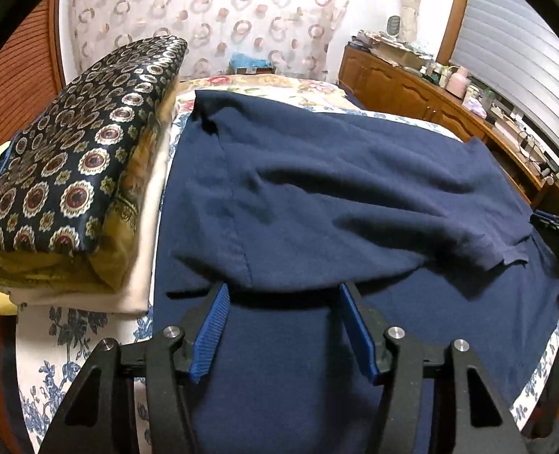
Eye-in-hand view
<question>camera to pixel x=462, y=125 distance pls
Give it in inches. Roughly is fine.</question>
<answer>35 inches</answer>
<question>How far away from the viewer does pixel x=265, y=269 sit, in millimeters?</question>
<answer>119 millimeters</answer>
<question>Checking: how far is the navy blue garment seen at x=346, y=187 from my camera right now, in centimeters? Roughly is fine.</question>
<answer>15 centimeters</answer>
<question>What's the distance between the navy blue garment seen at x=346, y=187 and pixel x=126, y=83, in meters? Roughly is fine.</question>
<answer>0.17 meters</answer>
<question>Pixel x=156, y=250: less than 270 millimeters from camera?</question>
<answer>yes</answer>
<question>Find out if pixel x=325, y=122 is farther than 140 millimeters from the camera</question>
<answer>yes</answer>
